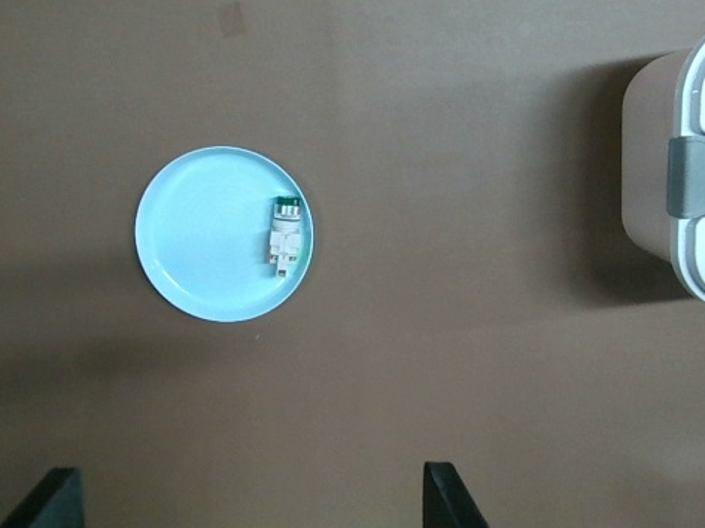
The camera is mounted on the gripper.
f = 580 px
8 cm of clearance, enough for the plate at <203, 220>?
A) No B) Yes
A)
